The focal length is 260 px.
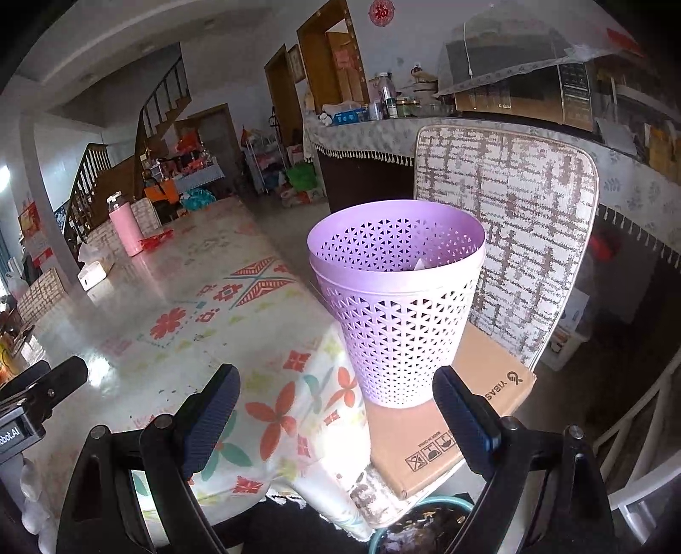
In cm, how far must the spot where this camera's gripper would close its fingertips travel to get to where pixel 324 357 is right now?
6.8

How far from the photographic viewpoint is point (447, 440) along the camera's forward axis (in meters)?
0.313

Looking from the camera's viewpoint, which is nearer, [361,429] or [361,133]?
[361,429]

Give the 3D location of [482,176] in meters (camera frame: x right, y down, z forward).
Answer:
(0.279, -0.224, 0.404)

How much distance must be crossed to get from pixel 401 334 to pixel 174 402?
222 millimetres

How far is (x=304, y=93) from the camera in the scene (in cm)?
233.5

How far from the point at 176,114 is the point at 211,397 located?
5611 millimetres

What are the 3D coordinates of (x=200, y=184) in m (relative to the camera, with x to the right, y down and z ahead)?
(-1.615, -1.319, 2.643)

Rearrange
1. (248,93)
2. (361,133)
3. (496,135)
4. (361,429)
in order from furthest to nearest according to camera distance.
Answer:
1. (248,93)
2. (361,133)
3. (496,135)
4. (361,429)

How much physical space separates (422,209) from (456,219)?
0.058m

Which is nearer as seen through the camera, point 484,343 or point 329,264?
point 329,264

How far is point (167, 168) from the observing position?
8.295 feet

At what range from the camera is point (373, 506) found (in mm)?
305

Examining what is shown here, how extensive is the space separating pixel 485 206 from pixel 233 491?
55.4 cm

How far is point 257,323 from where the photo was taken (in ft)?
0.769

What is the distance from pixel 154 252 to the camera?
0.520 m

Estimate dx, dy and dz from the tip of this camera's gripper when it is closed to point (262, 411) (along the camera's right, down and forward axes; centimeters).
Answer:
(-5.0, 4.2, 3.0)

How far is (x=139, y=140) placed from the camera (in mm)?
2610

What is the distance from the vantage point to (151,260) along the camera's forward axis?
0.483 metres

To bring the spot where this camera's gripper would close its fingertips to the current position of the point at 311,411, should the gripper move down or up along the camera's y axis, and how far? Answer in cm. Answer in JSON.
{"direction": "down", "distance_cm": 4.6}

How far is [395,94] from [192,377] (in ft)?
4.409

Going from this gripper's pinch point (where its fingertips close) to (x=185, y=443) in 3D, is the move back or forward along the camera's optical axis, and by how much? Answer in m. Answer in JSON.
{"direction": "back", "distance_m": 0.067}

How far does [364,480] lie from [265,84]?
5.435 m

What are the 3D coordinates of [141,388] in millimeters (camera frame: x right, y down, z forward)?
(-187, 91, 190)

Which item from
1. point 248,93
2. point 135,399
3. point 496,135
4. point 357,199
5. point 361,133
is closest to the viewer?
point 135,399

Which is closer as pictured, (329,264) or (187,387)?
(187,387)

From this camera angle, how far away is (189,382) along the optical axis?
0.620ft
